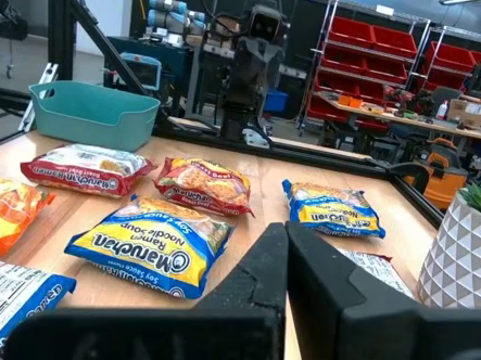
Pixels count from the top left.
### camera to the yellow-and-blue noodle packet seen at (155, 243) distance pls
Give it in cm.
33.4 centimeters.

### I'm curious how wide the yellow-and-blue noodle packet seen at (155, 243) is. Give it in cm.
12.1 centimeters.

